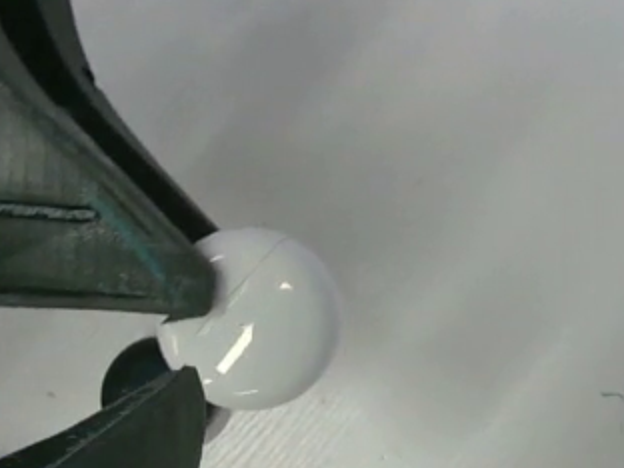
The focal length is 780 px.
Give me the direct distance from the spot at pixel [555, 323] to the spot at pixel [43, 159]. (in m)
About 0.203 meters.
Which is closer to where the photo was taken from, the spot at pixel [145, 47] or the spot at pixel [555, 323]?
The spot at pixel [555, 323].
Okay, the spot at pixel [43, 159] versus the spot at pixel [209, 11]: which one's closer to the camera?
The spot at pixel [43, 159].
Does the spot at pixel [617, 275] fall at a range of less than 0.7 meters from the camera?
Yes.
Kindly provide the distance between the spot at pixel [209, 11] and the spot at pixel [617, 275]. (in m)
About 0.226 meters.
